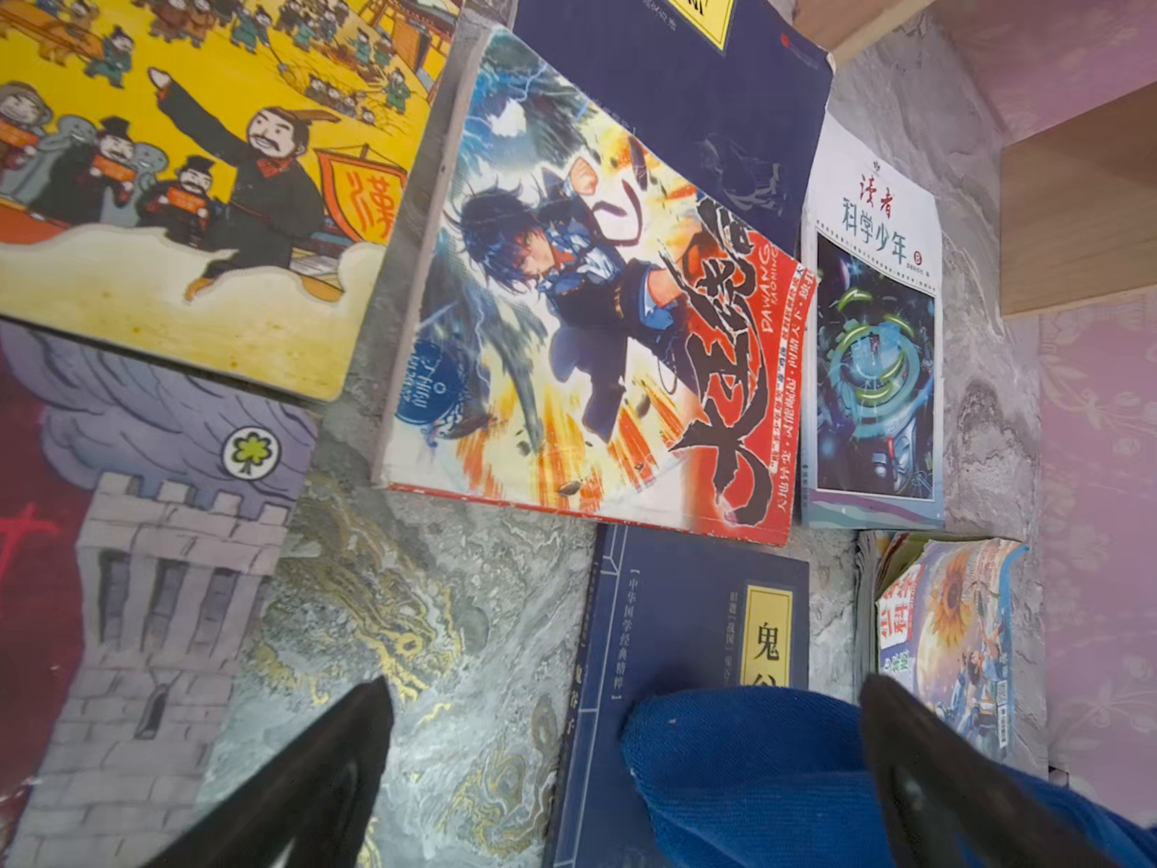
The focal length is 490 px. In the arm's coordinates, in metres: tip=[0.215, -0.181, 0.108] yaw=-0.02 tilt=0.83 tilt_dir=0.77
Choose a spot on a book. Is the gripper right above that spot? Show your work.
Book: at (595, 384)
Spot straight below the gripper: (457, 599)
Offset right in the image ≈ 0.048 m
Offset up in the image ≈ 0.074 m
Image right, in the arm's axes = (cos(yaw), sin(yaw)) = (cos(-0.02), sin(-0.02)) = (1.000, -0.020)
Image up, in the arm's axes = (-sin(yaw), cos(yaw)) = (0.020, 1.000)
Move = offset right · image right + offset up · image up = 0.048 · (1.000, -0.020) + 0.074 · (0.020, 1.000) = (0.049, 0.073) m
Goal = tip + move = (0.215, -0.181) + (0.049, 0.073) = (0.264, -0.108) m
Length of the move = √(0.049² + 0.073²) = 0.088 m
Lined up (within 0.02 m)? 0.088 ≥ 0.02, so no
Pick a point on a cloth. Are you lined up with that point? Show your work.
Cloth: at (754, 788)
Spot straight below the gripper: (457, 599)
Offset right in the image ≈ 0.075 m
Offset up in the image ≈ -0.056 m
Image right, in the arm's axes = (cos(yaw), sin(yaw)) = (cos(-0.02), sin(-0.02)) = (1.000, -0.020)
Image up, in the arm's axes = (-sin(yaw), cos(yaw)) = (0.020, 1.000)
Move = offset right · image right + offset up · image up = 0.075 · (1.000, -0.020) + (-0.056) · (0.020, 1.000) = (0.074, -0.058) m
Goal = tip + move = (0.215, -0.181) + (0.074, -0.058) = (0.289, -0.239) m
Length of the move = √(0.074² + (-0.058)²) = 0.094 m
Lined up (within 0.02 m)? 0.094 ≥ 0.02, so no
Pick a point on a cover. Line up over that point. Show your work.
Cover: at (874, 438)
Spot straight below the gripper: (457, 599)
Offset right in the image ≈ 0.288 m
Offset up in the image ≈ 0.062 m
Image right, in the arm's axes = (cos(yaw), sin(yaw)) = (cos(-0.02), sin(-0.02)) = (1.000, -0.020)
Image up, in the arm's axes = (-sin(yaw), cos(yaw)) = (0.020, 1.000)
Move = offset right · image right + offset up · image up = 0.288 · (1.000, -0.020) + 0.062 · (0.020, 1.000) = (0.289, 0.056) m
Goal = tip + move = (0.215, -0.181) + (0.289, 0.056) = (0.504, -0.125) m
Length of the move = √(0.289² + 0.056²) = 0.294 m
Already lined up (within 0.02 m)? 0.294 ≥ 0.02, so no
